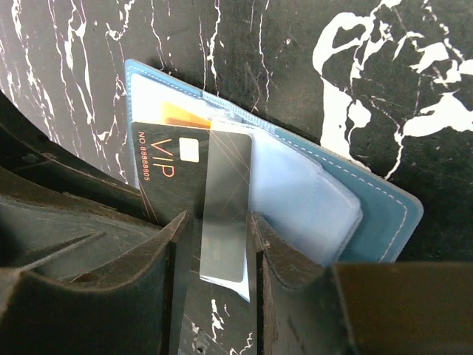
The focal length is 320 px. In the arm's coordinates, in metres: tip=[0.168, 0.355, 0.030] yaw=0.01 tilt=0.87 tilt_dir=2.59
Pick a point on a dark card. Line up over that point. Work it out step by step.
Dark card: at (194, 160)
Where the gripper would land: (233, 210)
Error right in the picture ≈ -0.018 m
Error up in the picture ≈ 0.024 m
Picture right, in the arm's axes = (cos(yaw), sin(yaw)) = (cos(0.01), sin(0.01)) = (1.000, 0.010)
Picture up, in the arm's axes = (-sin(yaw), cos(yaw)) = (-0.010, 1.000)
Move = error right × picture right + error up × picture up = -0.018 × (1.000, 0.010) + 0.024 × (-0.010, 1.000) = (-0.018, 0.024) m
New position = tip + move = (0.168, 0.355) + (-0.018, 0.024) = (0.150, 0.379) m
Distance to move = √((-0.018)² + 0.024²) = 0.030 m
Lined up before moving (within 0.02 m)? 0.030 ≥ 0.02, so no
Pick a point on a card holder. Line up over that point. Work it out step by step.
Card holder: at (392, 208)
Where the gripper would land: (233, 210)
Error right in the picture ≈ 0.068 m
Error up in the picture ≈ 0.027 m
Picture right, in the arm's axes = (cos(yaw), sin(yaw)) = (cos(0.01), sin(0.01)) = (1.000, 0.010)
Picture up, in the arm's axes = (-sin(yaw), cos(yaw)) = (-0.010, 1.000)
Move = error right × picture right + error up × picture up = 0.068 × (1.000, 0.010) + 0.027 × (-0.010, 1.000) = (0.068, 0.028) m
New position = tip + move = (0.168, 0.355) + (0.068, 0.028) = (0.236, 0.383) m
Distance to move = √(0.068² + 0.028²) = 0.074 m
Lined up before moving (within 0.02 m)? 0.074 ≥ 0.02, so no
